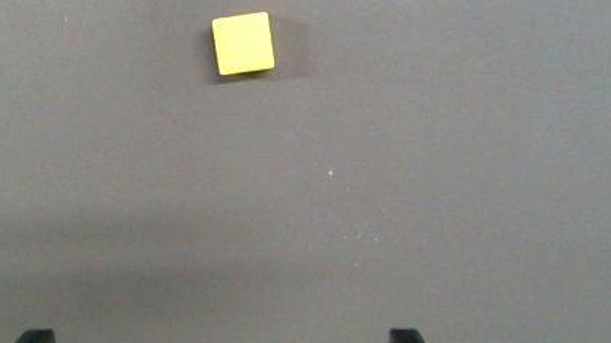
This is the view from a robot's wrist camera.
true width of the yellow block: 5 cm.
the yellow block depth (from camera): 53 cm.
